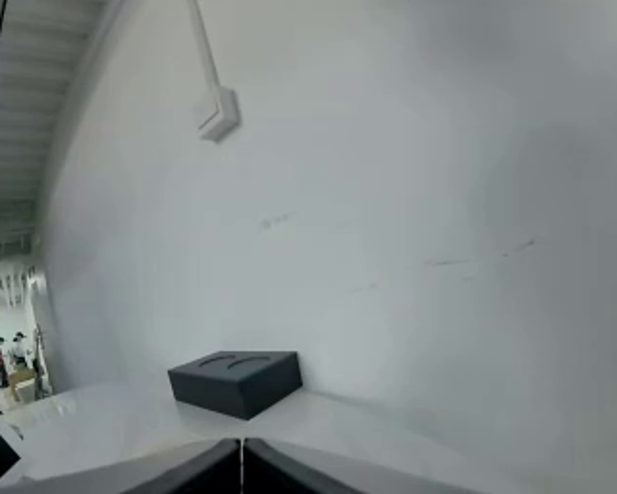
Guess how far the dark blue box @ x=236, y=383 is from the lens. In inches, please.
around 15.6 in
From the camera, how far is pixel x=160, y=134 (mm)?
around 750 mm
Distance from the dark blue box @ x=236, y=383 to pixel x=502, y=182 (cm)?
around 44.9 cm
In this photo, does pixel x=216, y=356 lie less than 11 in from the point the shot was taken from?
no
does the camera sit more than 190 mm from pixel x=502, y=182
yes
